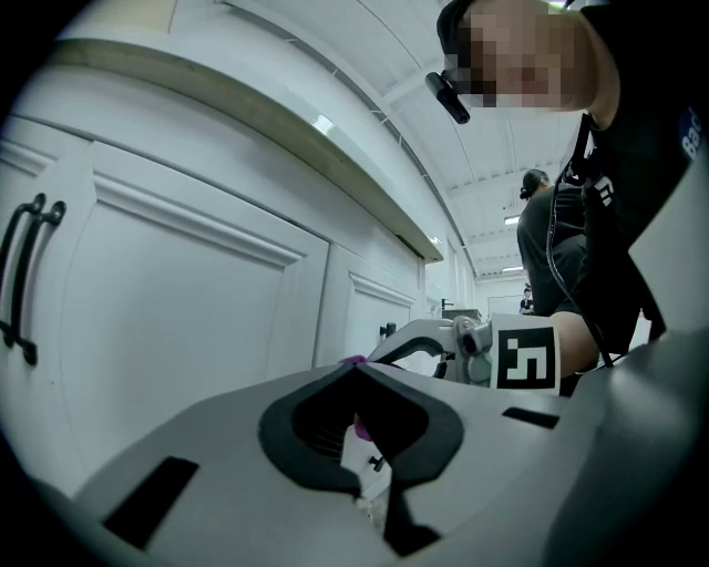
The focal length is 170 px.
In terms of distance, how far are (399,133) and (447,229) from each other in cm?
213.8

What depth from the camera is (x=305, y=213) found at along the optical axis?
7.16 inches

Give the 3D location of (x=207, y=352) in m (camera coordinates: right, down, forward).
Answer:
(-0.118, 0.055, 0.101)

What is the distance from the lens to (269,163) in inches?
5.86

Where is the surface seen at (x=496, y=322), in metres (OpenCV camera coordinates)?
(0.126, 0.035, 0.122)

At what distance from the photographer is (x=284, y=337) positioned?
152 mm

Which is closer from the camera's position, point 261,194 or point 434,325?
point 261,194

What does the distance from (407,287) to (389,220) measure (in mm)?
145

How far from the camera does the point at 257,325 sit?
135 millimetres

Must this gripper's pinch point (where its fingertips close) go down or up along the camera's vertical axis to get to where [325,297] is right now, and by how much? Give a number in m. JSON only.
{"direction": "up", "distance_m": 0.037}

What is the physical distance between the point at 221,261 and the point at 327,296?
116mm

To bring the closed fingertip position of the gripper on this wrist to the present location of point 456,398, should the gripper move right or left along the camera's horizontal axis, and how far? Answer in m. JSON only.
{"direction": "right", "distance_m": 0.039}

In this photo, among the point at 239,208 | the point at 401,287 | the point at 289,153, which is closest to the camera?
the point at 239,208

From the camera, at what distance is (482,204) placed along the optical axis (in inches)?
104.95

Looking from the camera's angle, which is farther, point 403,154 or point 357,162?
point 403,154

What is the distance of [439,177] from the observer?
2310 millimetres

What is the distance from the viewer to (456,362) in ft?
0.475

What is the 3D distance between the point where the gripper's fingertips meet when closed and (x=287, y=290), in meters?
0.103

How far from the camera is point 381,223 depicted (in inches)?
12.05

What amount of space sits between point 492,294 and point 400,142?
464.0cm

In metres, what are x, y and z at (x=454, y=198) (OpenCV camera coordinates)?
(1.736, -1.509, 2.529)

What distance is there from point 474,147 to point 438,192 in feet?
3.026

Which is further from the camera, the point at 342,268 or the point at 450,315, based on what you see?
the point at 450,315

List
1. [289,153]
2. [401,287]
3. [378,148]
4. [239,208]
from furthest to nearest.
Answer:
[378,148] > [401,287] > [289,153] > [239,208]

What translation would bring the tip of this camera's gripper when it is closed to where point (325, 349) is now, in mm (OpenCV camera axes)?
(-44, 22, 73)

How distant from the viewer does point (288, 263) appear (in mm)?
163

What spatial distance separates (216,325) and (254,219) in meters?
0.100
